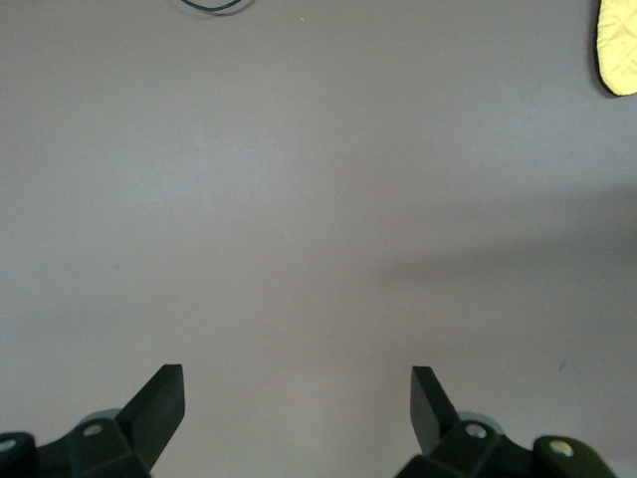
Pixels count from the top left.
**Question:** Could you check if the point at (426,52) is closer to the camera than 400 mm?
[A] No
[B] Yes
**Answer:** [A]

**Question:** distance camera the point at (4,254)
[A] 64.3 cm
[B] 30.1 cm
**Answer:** [A]

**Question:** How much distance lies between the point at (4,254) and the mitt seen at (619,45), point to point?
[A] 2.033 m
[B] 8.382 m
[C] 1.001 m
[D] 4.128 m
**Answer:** [C]

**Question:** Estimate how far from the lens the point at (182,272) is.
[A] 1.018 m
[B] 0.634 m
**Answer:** [B]

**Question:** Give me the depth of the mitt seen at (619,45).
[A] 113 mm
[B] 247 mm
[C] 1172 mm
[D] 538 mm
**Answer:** [D]

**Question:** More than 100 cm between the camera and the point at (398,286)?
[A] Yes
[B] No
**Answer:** [B]

